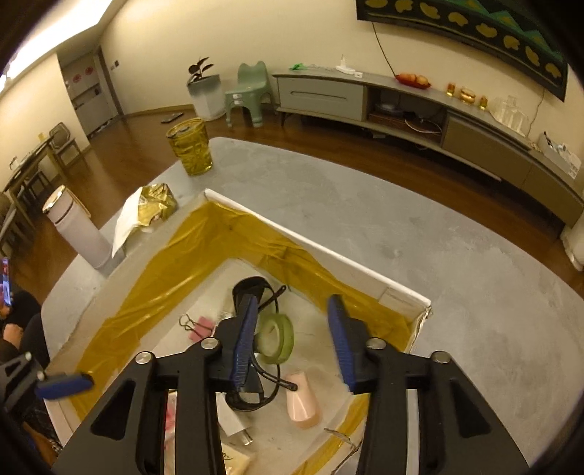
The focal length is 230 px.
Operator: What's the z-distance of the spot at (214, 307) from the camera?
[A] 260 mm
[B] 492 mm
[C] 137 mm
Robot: A
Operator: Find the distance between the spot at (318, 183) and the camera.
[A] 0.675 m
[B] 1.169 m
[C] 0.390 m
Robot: C
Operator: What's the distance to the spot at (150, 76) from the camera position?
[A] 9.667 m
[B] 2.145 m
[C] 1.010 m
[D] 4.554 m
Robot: B
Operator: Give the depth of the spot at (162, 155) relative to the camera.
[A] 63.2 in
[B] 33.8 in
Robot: A
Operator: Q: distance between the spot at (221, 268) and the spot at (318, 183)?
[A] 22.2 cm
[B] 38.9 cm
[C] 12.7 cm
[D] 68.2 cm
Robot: A
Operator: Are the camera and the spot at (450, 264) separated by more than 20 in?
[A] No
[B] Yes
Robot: A
